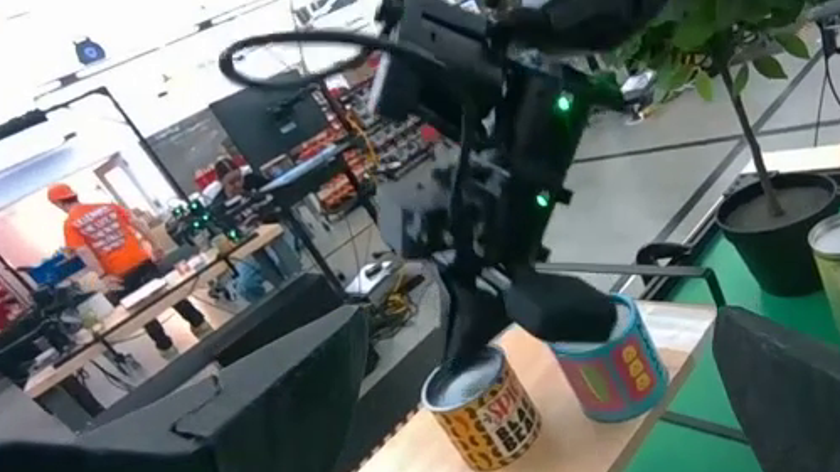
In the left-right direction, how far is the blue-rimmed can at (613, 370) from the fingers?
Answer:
Right 6.4 cm
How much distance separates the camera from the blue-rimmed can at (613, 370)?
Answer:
Around 34.0 cm
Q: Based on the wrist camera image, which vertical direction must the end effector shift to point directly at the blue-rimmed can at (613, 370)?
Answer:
Down
